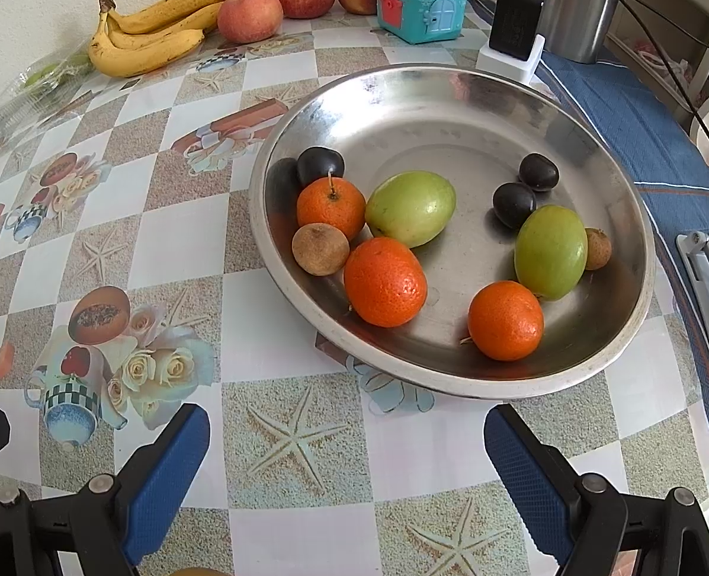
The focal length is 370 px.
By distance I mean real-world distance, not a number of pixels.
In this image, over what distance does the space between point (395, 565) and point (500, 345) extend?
4.23 inches

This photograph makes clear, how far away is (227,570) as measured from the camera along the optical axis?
0.121 m

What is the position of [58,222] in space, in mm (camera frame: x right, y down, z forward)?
(-244, -59, 224)

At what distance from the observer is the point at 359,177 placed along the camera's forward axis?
220 mm

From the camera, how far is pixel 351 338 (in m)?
0.140

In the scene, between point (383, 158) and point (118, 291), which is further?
point (383, 158)

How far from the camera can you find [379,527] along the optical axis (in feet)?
0.434

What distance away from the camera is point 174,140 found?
0.816ft

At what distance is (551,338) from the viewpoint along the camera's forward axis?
0.543ft

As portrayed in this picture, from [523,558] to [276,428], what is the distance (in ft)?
0.438

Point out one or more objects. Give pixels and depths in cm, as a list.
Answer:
- black charger (514, 24): 22.2 cm
- steel bowl (464, 96): 23.8 cm

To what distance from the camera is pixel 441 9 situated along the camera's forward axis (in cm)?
27.3

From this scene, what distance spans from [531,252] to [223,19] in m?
0.374

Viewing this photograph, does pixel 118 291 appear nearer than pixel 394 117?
Yes

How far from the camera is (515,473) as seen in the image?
8.3 centimetres

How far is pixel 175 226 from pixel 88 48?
0.362 meters

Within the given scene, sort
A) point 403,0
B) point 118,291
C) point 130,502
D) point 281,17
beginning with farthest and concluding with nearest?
point 281,17
point 403,0
point 118,291
point 130,502

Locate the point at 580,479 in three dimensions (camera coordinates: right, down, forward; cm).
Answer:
(5.4, 4.4, 6.5)
